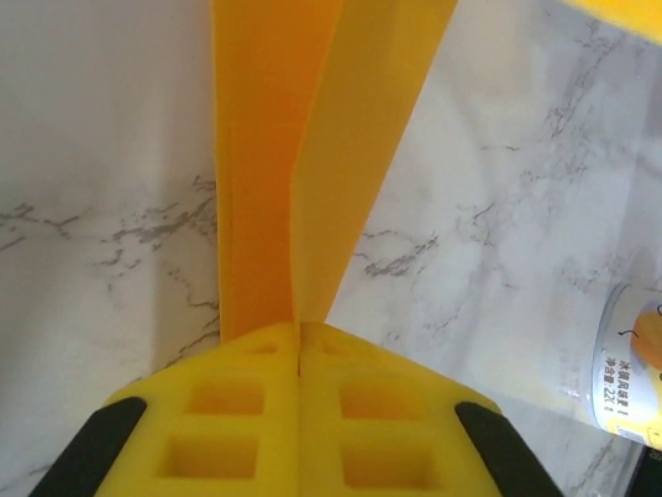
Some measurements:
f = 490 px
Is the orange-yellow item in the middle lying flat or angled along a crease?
Angled along a crease
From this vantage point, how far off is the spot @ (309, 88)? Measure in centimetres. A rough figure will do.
9
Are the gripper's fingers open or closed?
Closed, or nearly closed
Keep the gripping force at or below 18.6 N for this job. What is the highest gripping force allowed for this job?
The highest gripping force allowed is 18.6 N.
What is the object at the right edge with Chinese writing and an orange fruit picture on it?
It is a round drink or food container, like a cup or can, with a printed label.
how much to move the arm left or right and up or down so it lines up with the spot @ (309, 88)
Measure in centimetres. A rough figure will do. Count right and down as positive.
[0, -5]
